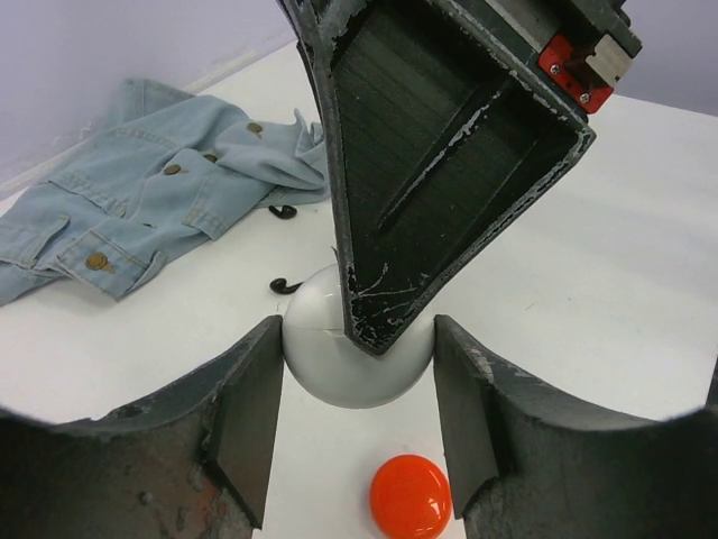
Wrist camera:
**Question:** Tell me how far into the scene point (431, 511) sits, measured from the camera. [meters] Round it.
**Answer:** 0.25

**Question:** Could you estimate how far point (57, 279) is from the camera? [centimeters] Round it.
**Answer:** 42

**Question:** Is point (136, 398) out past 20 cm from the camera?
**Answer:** yes

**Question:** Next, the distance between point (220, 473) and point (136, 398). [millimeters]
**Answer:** 301

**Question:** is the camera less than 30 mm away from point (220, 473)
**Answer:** no

